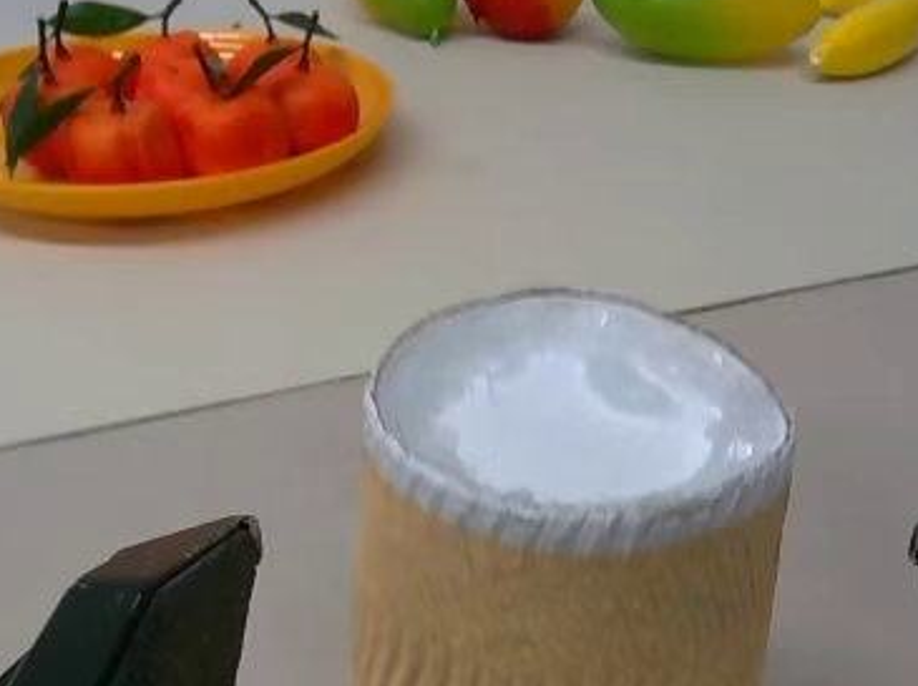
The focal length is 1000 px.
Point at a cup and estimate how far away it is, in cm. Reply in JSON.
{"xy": [577, 488], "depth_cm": 10.9}
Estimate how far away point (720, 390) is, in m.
0.127
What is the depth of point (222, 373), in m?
0.281
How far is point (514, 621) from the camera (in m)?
0.116
